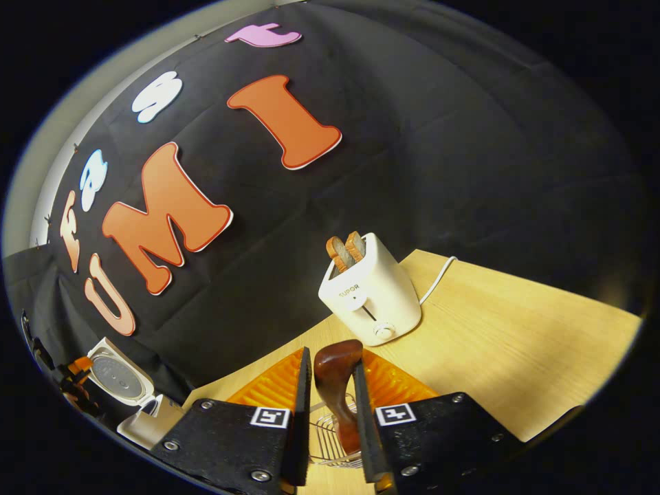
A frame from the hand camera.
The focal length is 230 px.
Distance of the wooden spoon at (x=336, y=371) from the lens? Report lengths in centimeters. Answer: 10.6 centimeters.
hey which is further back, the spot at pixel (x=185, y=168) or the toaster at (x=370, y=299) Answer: The spot at pixel (x=185, y=168).
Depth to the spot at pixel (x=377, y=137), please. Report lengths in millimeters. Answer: 482 millimeters.
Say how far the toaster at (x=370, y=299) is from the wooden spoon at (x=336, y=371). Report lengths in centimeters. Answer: 25.3 centimeters.
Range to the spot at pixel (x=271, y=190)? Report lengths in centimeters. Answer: 47.4 centimeters.
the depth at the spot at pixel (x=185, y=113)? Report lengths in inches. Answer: 14.2 inches.
